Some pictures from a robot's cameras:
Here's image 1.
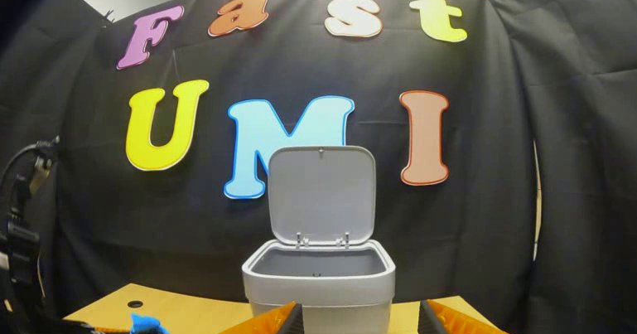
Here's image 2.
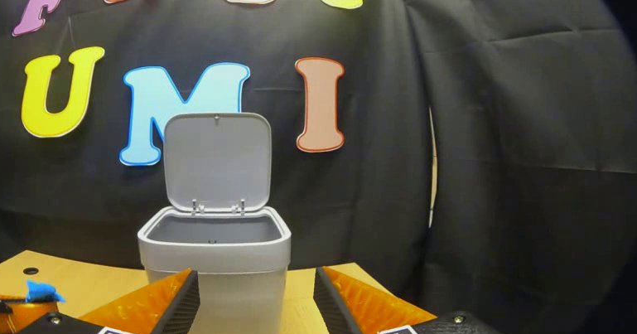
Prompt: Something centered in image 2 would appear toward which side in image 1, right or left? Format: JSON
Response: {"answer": "right"}

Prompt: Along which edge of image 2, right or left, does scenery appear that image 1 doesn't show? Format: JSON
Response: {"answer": "right"}

